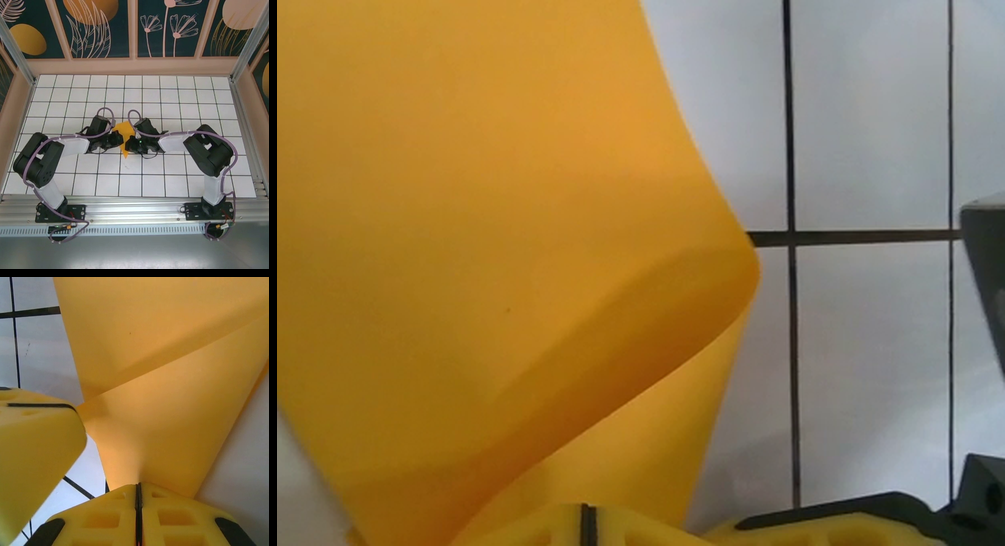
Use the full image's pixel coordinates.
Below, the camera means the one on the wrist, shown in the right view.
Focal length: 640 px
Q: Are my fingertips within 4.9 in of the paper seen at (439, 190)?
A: Yep
